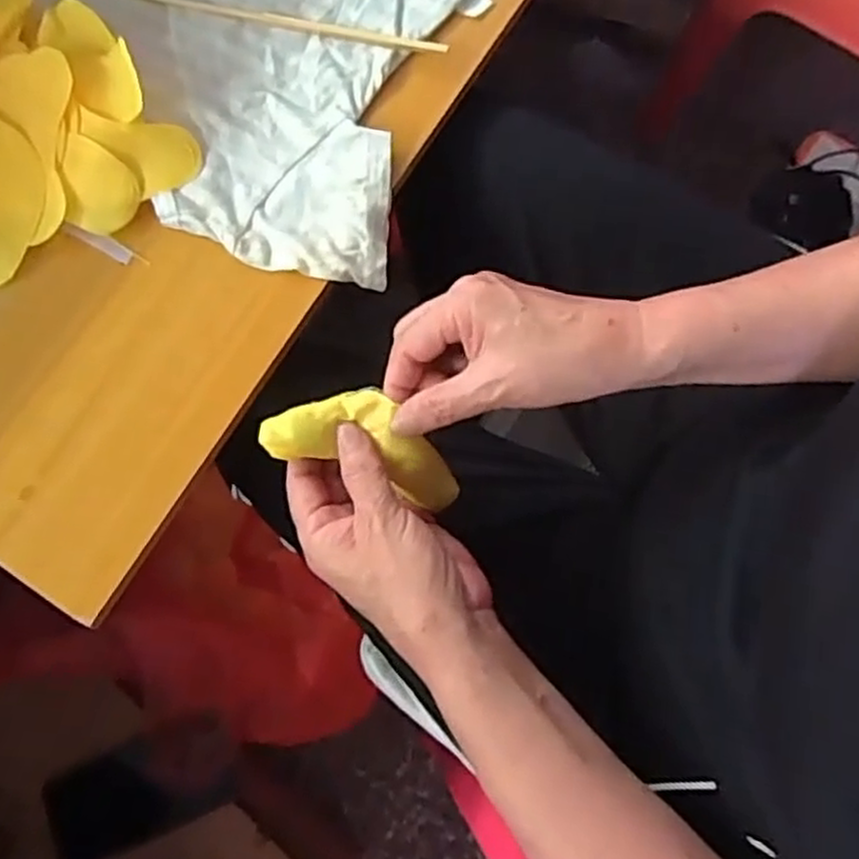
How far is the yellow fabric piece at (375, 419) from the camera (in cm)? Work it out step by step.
Edges: (260, 422), (459, 493)
True size ≈ 10.9 cm
Size in pixels = √((459 − 260)² + (493 − 422)²) = 211 px
Focal length ≈ 760 px
Distance from the camera = focal length × true size / size in pixels = 760 × 10.9 / 211 = 39.3 cm
